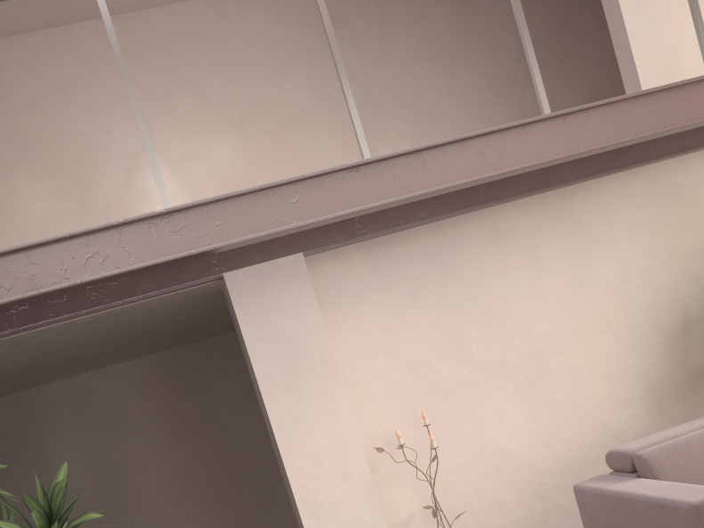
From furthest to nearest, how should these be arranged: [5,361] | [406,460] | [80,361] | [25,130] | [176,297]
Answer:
[25,130] > [80,361] > [5,361] > [176,297] > [406,460]

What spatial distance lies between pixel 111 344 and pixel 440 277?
7.19ft

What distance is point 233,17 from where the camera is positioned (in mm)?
6399

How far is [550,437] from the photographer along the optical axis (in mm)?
4308

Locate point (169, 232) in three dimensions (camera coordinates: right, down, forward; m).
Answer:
(-0.74, -0.11, 3.48)

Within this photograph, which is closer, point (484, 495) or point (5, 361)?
point (484, 495)

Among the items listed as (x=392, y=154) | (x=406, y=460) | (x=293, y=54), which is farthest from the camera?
(x=293, y=54)

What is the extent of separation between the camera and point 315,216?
11.8ft

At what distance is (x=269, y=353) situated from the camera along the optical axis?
397 cm

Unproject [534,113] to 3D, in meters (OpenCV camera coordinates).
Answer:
(1.43, -1.13, 6.66)

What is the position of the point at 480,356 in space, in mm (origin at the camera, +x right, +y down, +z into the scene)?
(687, 484, 4329)

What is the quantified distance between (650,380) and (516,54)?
10.4ft

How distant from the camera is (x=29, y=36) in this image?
20.1 ft

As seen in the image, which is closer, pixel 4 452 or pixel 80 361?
pixel 80 361

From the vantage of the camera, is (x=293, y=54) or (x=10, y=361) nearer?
(x=10, y=361)

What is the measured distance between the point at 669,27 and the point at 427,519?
3.14 m

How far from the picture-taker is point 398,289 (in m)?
4.33

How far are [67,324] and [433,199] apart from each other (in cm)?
196

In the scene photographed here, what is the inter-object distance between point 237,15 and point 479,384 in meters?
3.49

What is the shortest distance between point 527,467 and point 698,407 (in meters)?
1.09

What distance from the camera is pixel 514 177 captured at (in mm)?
4535

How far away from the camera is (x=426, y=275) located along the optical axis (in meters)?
4.37

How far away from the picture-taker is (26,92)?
6.06 metres
